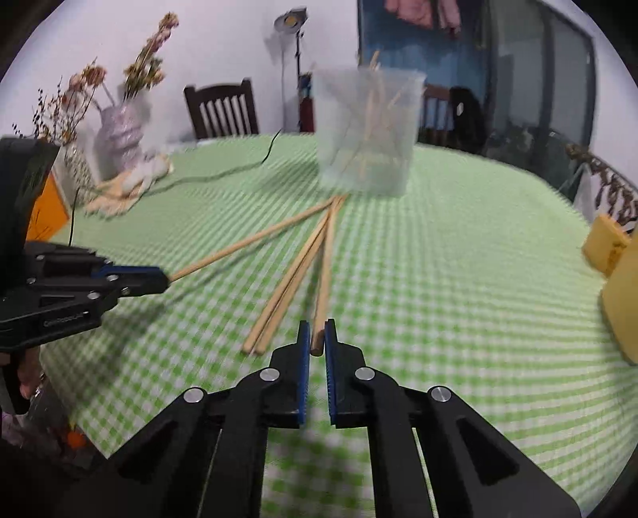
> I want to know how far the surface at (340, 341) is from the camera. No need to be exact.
16 cm
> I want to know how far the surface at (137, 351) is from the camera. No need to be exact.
15 cm
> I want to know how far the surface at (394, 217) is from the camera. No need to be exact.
28 cm
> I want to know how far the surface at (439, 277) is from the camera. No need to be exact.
21 cm
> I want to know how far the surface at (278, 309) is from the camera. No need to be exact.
18 cm
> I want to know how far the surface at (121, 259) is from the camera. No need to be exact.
24 cm
